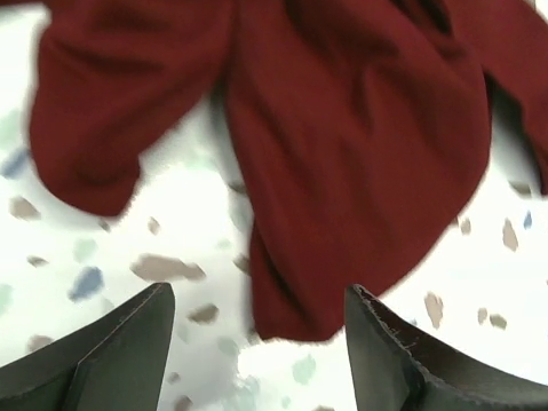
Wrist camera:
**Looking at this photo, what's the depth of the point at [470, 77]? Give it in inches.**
approx. 8.2 in

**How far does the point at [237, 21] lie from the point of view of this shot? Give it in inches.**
approx. 7.6 in

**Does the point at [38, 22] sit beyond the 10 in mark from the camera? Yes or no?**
no

